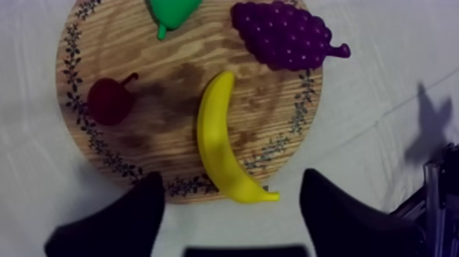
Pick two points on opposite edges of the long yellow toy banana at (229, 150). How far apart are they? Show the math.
Real size ≈ 13.7 cm
Endpoints: (206, 88), (250, 203)
Size in pixels = √((250 - 206)² + (203 - 88)²) = 123 px
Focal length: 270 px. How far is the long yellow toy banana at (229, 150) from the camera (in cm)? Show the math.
Depth = focal length · real size / size in pixels = 270 · 13.7 / 123 = 30.1 cm
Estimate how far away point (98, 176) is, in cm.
29.4
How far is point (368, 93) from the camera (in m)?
0.35
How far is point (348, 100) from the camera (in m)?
0.34
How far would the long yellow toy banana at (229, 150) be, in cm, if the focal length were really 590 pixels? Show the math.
Depth = focal length · real size / size in pixels = 590 · 13.7 / 123 = 65.7 cm
